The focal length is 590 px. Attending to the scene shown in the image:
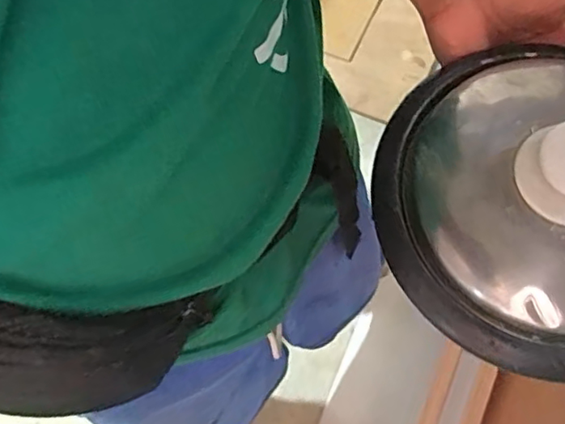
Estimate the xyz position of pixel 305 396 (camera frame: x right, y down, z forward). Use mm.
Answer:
(54, 380, 1222)

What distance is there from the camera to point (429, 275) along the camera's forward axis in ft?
0.992

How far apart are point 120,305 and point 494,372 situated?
0.413 meters

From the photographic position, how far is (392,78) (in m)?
1.332

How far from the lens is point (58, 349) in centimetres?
33.8

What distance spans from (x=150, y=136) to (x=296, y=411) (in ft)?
3.445

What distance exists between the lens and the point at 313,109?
357 millimetres

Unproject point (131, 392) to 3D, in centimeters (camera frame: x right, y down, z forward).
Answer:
(-9.7, 11.8, 40.2)

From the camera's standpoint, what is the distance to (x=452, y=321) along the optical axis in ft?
0.975

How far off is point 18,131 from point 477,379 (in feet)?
1.725

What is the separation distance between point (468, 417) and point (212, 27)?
0.515 metres

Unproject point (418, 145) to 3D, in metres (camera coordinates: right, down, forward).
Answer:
(0.080, -0.039, 0.332)

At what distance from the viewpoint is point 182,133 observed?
276mm

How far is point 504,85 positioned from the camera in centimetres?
31.7

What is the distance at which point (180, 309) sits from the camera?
14.56 inches

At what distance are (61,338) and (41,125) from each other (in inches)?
5.52

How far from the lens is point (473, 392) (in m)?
0.610
